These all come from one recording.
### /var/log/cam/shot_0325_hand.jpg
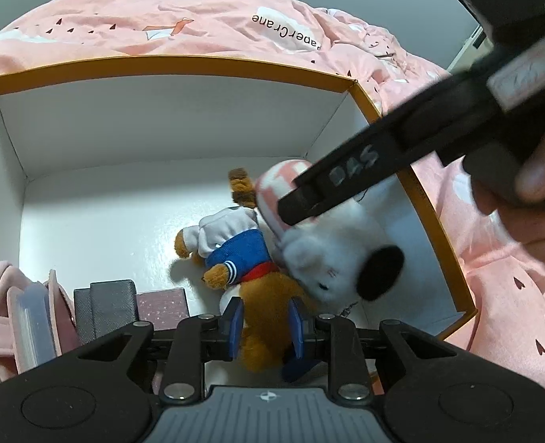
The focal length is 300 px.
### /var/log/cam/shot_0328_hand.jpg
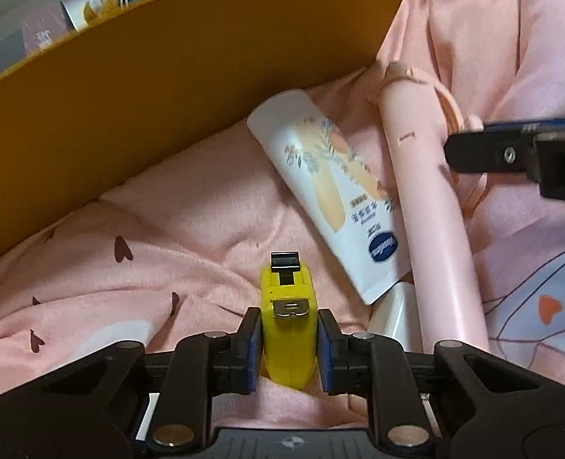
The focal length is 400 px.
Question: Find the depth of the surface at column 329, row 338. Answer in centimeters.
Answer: 11.2cm.

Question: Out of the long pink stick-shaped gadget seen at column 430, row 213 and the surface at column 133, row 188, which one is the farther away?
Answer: The surface at column 133, row 188 is farther.

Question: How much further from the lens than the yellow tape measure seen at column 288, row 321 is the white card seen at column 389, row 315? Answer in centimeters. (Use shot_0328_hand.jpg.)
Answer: Estimated 4.6cm.

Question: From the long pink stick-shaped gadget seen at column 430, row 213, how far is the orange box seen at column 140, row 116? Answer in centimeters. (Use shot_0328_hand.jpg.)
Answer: They're about 13.9cm apart.

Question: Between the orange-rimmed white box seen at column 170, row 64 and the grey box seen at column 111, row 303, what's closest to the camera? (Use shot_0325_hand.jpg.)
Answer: The grey box, by the look of it.

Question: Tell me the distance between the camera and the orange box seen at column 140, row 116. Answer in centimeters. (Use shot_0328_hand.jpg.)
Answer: I'd estimate 17.4cm.

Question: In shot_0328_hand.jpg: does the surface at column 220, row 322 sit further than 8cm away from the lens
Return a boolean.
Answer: True

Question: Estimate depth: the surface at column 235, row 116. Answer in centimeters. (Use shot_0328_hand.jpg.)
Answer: The depth is 22.0cm.

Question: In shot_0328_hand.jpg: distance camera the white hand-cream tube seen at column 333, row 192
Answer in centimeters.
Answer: It's about 19.4cm away.

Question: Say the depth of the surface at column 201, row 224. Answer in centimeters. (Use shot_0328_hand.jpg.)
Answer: Maybe 20.9cm.

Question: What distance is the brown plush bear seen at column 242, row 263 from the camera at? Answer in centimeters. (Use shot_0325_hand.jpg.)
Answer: Maybe 18.4cm.

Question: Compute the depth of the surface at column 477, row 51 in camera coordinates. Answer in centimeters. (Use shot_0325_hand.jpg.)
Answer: Estimated at 149.0cm.

